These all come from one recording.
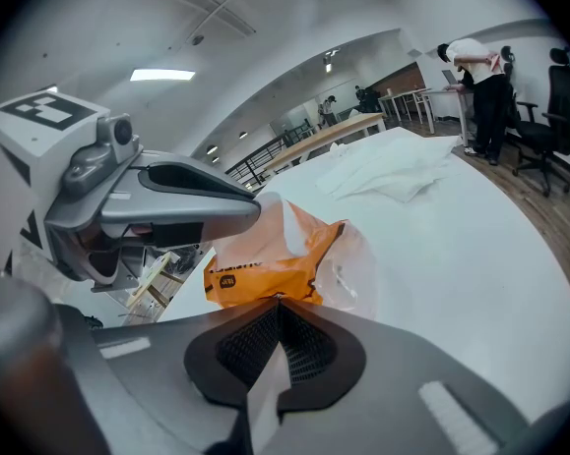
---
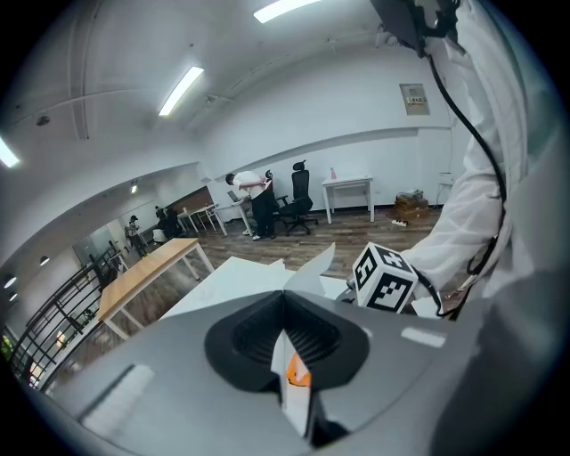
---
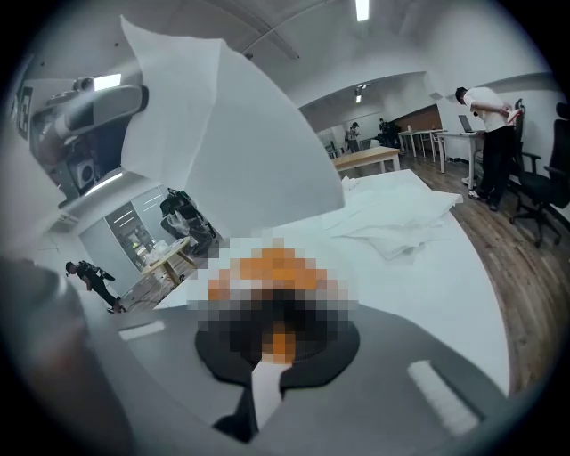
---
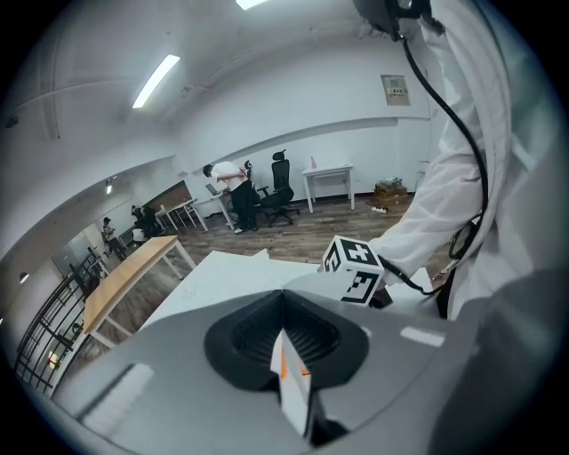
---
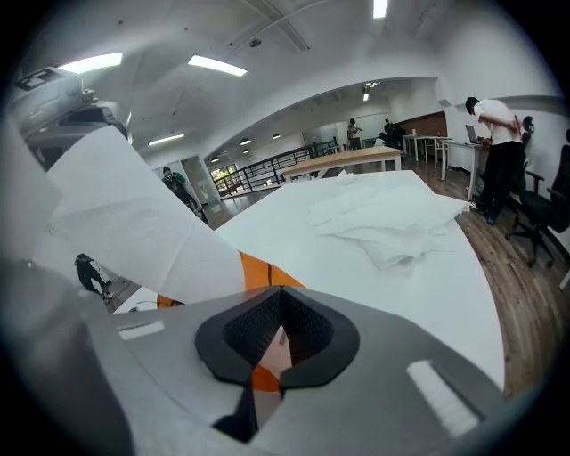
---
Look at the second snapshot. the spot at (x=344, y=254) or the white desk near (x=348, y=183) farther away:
the white desk near (x=348, y=183)
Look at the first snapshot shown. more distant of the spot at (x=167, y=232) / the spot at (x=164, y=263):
the spot at (x=164, y=263)
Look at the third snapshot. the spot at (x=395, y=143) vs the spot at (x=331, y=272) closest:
the spot at (x=331, y=272)
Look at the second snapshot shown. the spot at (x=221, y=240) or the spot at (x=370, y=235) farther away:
the spot at (x=221, y=240)
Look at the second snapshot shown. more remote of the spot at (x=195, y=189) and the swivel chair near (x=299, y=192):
the spot at (x=195, y=189)
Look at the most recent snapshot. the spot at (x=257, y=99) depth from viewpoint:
250.9 centimetres
